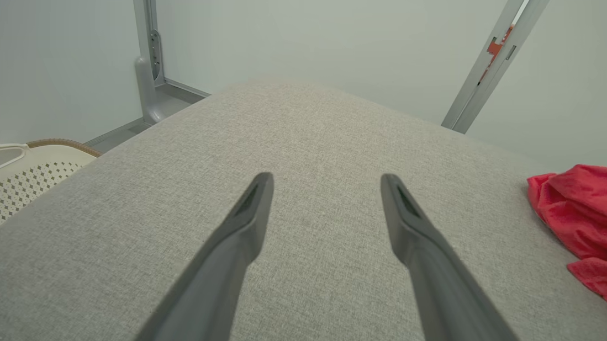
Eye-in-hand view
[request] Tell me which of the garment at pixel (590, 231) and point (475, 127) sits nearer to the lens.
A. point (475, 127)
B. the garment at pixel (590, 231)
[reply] B
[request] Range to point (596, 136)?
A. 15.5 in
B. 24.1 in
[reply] B
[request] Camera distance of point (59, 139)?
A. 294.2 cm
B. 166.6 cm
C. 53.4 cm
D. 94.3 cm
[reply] C
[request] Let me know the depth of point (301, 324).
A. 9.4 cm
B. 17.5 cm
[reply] B
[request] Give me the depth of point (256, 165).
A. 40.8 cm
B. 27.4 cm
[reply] B
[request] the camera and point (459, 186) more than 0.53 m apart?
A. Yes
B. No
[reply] B
